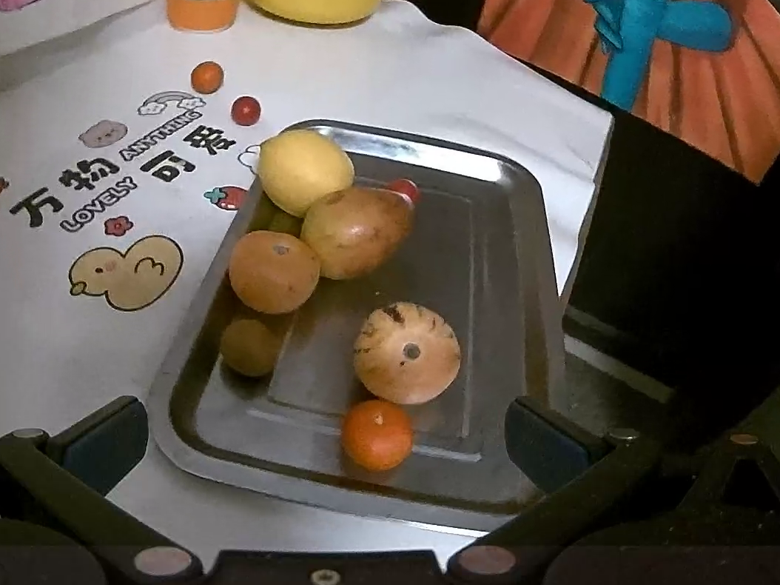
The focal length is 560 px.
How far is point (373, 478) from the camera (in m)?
0.247
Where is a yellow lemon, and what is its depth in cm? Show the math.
Pixel: (306, 171)
Endpoints: (264, 192), (336, 144)
Size in the image = √((336 - 264)² + (192 - 144)²) = 87 px
Actual size ≈ 5.5 cm
Depth = focal length · actual size / size in the image = 560 · 5.5 / 87 = 35.4 cm
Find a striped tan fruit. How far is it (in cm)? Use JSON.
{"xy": [407, 352], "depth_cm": 25.4}
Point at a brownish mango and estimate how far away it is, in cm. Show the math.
Pixel: (357, 232)
Endpoints: (300, 232), (408, 233)
Size in the image = √((408 - 300)² + (233 - 232)²) = 108 px
Actual size ≈ 6.4 cm
Depth = focal length · actual size / size in the image = 560 · 6.4 / 108 = 33.2 cm
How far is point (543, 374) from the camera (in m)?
0.282
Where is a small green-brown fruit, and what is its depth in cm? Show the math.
Pixel: (251, 347)
Endpoints: (221, 337), (277, 357)
Size in the image = √((277 - 221)² + (357 - 337)²) = 59 px
Actual size ≈ 3.0 cm
Depth = focal length · actual size / size in the image = 560 · 3.0 / 59 = 28.5 cm
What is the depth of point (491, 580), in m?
0.052
